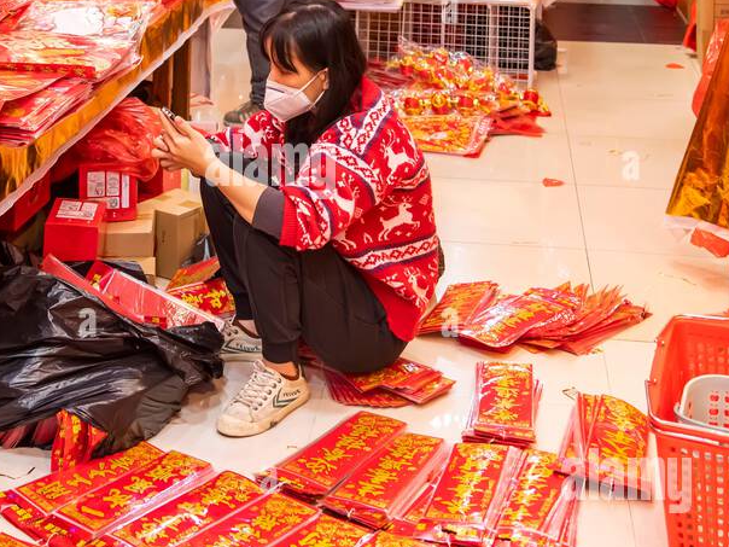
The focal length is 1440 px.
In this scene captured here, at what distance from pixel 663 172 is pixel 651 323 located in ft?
5.50

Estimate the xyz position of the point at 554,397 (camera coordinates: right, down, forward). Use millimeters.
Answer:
(432, 283, 3344)

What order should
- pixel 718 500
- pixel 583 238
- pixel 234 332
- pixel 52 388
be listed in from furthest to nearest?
1. pixel 583 238
2. pixel 234 332
3. pixel 52 388
4. pixel 718 500

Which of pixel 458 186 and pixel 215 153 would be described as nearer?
pixel 215 153

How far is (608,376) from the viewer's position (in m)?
3.48

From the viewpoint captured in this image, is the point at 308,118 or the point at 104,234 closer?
the point at 308,118

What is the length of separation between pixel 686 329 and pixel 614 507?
393 millimetres

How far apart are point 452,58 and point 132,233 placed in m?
2.87

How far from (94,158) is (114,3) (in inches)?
17.1

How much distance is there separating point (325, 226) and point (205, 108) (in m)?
2.32

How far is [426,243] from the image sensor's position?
325cm

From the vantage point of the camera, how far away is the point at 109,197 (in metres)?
3.95

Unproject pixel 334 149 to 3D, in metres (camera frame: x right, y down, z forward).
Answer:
(-0.06, -0.26, 3.03)

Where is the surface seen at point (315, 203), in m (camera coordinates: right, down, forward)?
(-0.10, -0.15, 2.99)

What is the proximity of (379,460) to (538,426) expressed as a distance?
1.39 feet

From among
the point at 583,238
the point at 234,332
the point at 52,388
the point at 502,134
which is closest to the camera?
the point at 52,388

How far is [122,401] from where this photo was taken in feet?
9.75

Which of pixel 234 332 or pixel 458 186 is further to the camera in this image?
pixel 458 186

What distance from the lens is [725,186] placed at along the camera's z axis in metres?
4.27

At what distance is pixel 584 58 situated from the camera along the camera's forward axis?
7.54 meters

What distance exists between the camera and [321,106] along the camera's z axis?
3134 millimetres

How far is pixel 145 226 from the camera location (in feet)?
12.9

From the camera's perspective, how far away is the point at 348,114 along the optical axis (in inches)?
124
